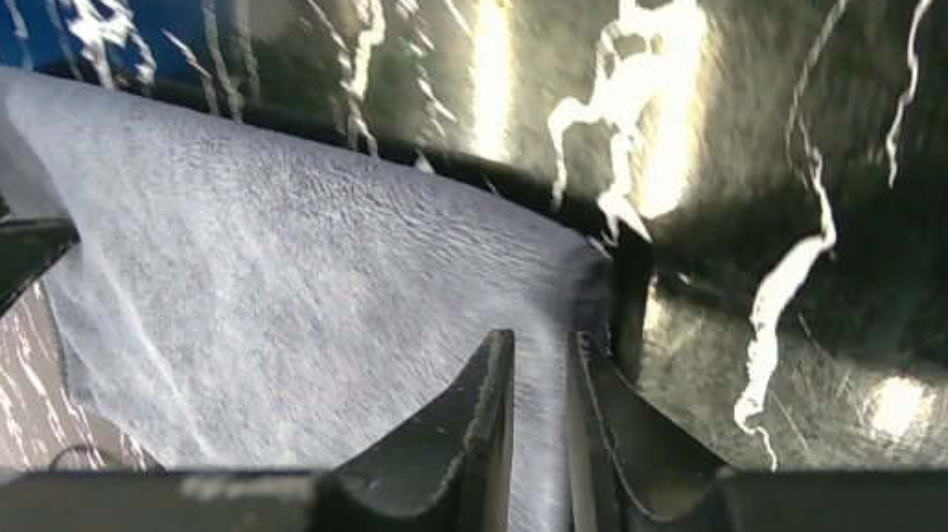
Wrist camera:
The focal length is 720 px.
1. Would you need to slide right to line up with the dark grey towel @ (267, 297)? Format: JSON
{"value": false}
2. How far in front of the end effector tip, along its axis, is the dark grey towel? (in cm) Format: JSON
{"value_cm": 5.3}
